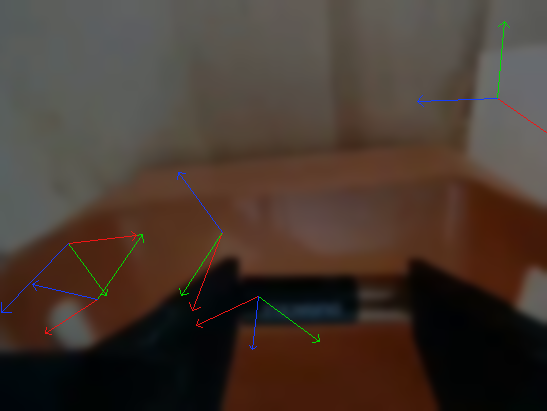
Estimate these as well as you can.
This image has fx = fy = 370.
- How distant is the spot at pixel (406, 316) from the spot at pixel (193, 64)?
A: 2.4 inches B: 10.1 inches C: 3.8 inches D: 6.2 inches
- C
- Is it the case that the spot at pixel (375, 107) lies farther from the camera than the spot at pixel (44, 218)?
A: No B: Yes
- A
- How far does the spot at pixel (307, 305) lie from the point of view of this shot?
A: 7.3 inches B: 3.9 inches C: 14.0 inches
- B
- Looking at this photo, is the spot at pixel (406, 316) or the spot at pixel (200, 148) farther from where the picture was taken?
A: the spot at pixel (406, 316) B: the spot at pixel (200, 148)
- B
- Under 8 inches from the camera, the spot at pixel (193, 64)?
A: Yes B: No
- A
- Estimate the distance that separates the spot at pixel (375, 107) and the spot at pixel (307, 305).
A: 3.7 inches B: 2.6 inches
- B
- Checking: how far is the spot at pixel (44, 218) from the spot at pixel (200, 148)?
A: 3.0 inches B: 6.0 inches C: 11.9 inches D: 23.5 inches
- A
